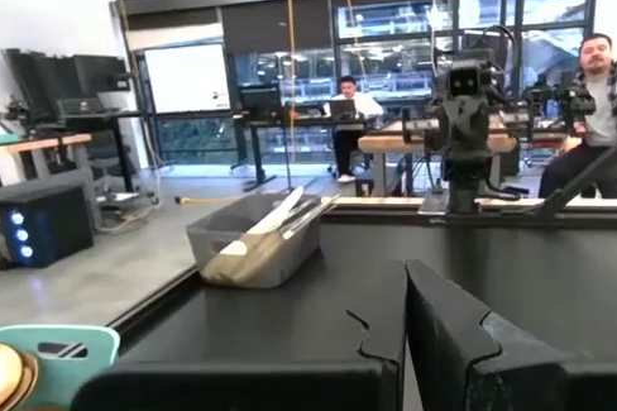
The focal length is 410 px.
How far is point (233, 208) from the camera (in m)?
0.685
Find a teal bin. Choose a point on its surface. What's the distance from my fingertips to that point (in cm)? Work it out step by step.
Where the fingertips would meet: at (403, 279), depth: about 11.0 cm
Teal bin: at (65, 373), depth: about 30.4 cm
Forward = object depth - fingertip depth = 30.4 - 11.0 = 19.4 cm
Right of the fingertips: about -23.5 cm
Down from the fingertips: about 10.6 cm
Straight-line distance = sqrt(forward^2 + right^2 + down^2) = sqrt(19.4^2 + (-23.5)^2 + 10.6^2) = 32.3 cm
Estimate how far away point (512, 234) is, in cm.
68.8
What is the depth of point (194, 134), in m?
4.816
